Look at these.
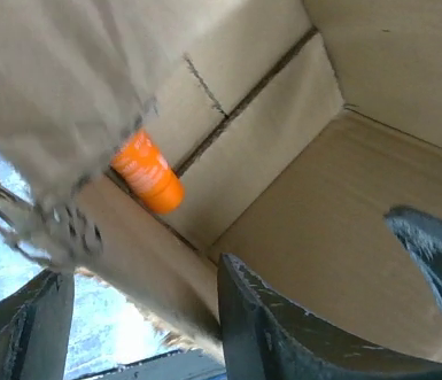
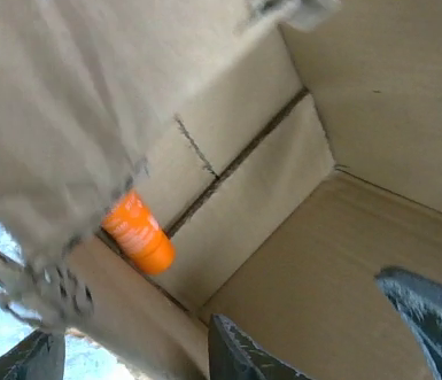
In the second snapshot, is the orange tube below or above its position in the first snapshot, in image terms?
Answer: Below.
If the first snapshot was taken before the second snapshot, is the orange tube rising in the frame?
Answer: No.
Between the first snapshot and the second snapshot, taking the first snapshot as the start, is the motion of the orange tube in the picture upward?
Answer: No.
